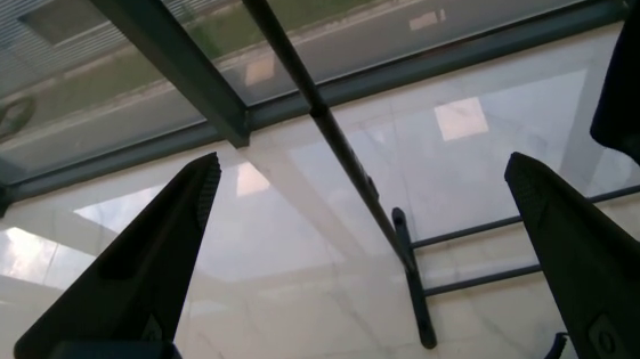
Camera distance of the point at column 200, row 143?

160.8 cm

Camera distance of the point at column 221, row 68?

142.4 cm

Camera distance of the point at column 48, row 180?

179.9 cm

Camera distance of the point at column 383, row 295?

112.3 cm

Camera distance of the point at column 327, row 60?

142.0 cm

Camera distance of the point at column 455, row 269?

108.4 cm

